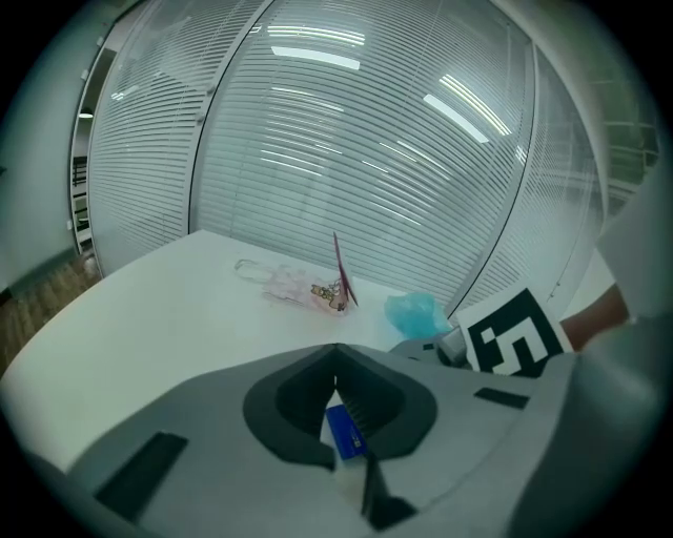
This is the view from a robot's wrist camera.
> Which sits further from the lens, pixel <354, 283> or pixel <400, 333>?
pixel <354, 283>
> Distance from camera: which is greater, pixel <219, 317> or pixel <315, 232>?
pixel <315, 232>
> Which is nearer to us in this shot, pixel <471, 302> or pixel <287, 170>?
pixel <287, 170>
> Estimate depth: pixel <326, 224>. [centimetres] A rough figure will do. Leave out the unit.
45
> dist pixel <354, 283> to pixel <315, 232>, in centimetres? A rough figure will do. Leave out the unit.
19
